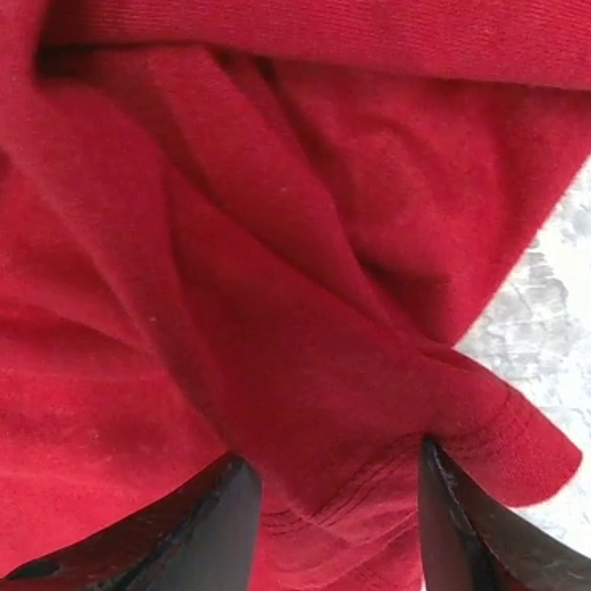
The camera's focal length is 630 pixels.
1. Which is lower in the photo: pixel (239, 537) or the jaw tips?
Pixel (239, 537)
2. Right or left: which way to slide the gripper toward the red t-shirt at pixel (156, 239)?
Left
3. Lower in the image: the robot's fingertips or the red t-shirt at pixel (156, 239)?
The robot's fingertips
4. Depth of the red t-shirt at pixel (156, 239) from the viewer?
Around 122 mm
